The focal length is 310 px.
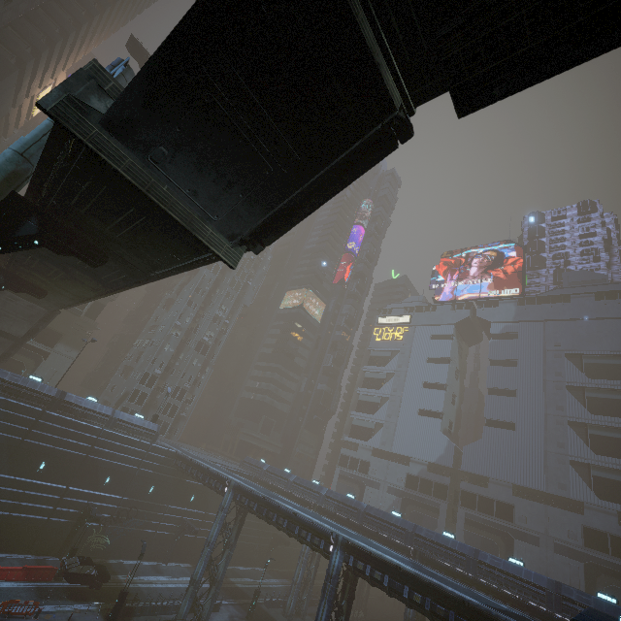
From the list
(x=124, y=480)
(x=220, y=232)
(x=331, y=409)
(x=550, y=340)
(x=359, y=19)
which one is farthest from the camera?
(x=331, y=409)

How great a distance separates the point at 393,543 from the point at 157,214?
39318mm

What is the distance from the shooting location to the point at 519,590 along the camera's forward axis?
26125mm

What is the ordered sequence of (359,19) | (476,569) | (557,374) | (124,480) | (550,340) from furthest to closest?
(550,340), (557,374), (124,480), (476,569), (359,19)

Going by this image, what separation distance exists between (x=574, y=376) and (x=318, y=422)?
5211 cm

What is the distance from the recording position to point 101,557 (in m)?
34.0

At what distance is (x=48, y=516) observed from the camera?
101 feet

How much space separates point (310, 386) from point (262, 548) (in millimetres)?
35512

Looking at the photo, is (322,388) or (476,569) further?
(322,388)

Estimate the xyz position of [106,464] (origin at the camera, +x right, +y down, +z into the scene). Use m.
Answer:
(-22.82, 17.18, 34.69)

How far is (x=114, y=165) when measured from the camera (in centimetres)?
743

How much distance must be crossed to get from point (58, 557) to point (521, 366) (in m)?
71.8

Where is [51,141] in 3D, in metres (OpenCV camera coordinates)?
(-7.64, -5.01, 9.18)

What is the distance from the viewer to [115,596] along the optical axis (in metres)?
28.4

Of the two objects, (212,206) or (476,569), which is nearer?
(212,206)

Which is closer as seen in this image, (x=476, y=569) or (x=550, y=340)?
(x=476, y=569)

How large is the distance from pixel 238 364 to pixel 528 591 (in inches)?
2592

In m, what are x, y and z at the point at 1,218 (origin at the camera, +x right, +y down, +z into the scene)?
(-10.50, -3.11, 10.55)

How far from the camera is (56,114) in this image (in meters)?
6.65

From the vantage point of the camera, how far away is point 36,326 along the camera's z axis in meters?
32.0

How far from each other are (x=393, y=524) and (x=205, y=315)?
4667 centimetres

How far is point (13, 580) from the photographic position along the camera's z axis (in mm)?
25344

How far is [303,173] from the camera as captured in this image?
336 inches
